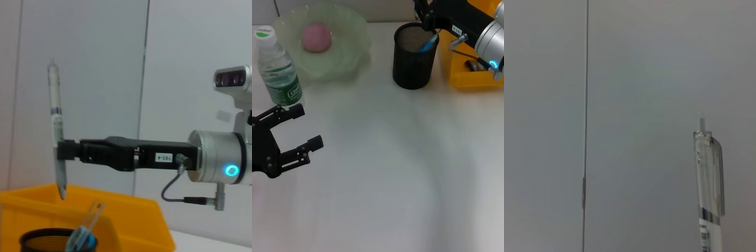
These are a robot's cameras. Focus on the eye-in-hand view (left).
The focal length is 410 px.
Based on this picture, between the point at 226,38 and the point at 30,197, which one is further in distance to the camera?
the point at 226,38

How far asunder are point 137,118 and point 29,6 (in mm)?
424

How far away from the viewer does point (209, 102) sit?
0.894 metres

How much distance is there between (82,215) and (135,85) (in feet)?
1.647

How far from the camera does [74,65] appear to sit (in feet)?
2.414

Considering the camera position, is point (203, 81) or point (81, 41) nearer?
point (81, 41)

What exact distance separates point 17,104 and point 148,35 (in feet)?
1.476

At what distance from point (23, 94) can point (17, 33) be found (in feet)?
0.296

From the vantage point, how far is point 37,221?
1.752ft

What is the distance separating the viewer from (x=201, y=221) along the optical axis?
89.0 centimetres

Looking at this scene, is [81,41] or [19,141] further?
[81,41]

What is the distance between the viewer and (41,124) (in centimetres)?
67.0

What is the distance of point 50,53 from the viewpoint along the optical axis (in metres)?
0.674

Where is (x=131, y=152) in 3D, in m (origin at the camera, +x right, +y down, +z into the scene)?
(0.006, 0.030, 0.458)

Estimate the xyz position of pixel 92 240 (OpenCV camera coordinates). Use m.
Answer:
(-0.035, 0.120, 0.432)

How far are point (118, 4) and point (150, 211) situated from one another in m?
0.461

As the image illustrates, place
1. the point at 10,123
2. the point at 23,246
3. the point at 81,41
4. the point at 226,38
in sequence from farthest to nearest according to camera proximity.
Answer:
the point at 226,38 > the point at 81,41 > the point at 10,123 > the point at 23,246

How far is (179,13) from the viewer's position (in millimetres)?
933

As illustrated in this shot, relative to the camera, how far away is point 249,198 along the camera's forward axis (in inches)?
33.21

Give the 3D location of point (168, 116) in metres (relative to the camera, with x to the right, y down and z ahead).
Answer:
(0.098, -0.021, 0.941)

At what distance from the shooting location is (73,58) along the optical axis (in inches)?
28.82

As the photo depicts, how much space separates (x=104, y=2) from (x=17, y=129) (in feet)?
1.085

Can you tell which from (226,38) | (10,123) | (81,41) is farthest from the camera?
(226,38)
